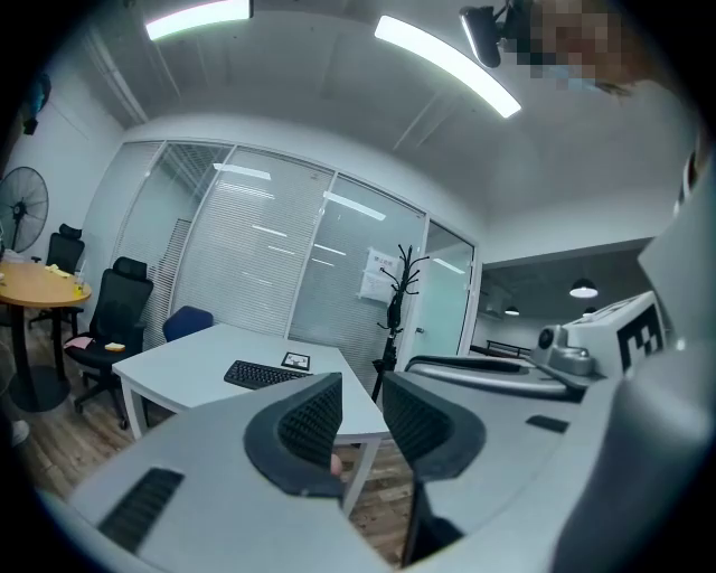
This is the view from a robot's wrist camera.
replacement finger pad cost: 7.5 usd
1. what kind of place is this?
an office with glass partitions
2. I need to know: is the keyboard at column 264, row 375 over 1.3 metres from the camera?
No.
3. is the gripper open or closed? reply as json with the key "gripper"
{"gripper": "open"}
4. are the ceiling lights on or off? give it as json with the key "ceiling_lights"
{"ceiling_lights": "on"}
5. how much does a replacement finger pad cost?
a replacement finger pad costs 7.5 usd.
